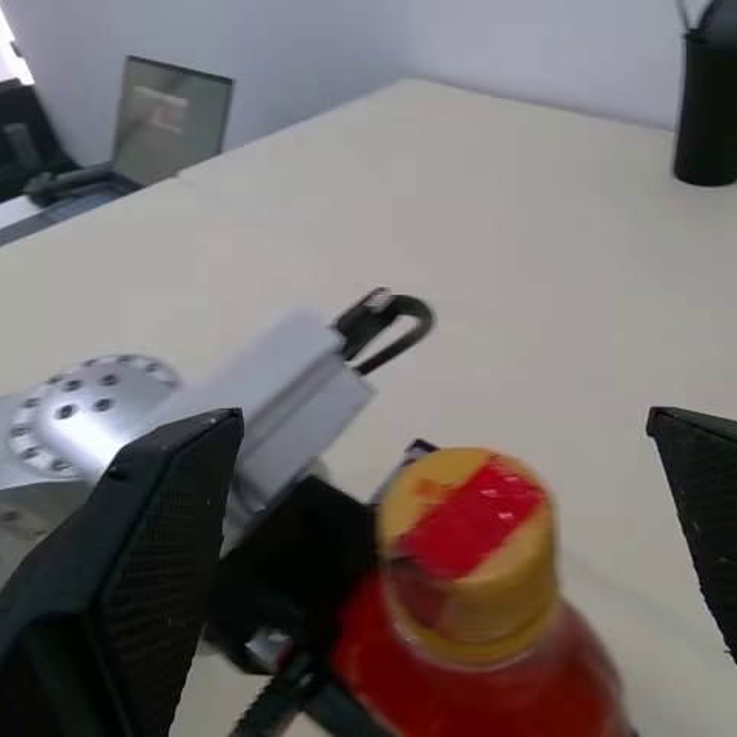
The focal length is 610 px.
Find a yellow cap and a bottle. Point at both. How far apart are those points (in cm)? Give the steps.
Yellow cap: pixel (485, 613), depth ~ 9.0 cm
Bottle: pixel (464, 644), depth ~ 9.3 cm
Offset across the image ~ 0.7 cm
Depth offset = 9.3 - 9.0 = 0.3 cm
Total distance = sqrt(offset across the image**2 + depth offset**2) = sqrt(0.7**2 + 0.3**2) = 0.8 cm
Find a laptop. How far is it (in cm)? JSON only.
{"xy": [171, 106], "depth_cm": 96.7}
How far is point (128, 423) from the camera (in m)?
0.189
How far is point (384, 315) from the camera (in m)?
0.158
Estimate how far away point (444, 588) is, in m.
0.088
